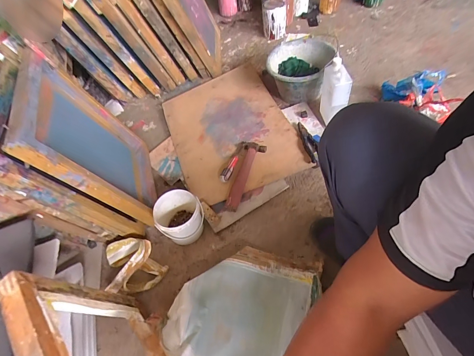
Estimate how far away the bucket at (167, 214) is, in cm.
83.0
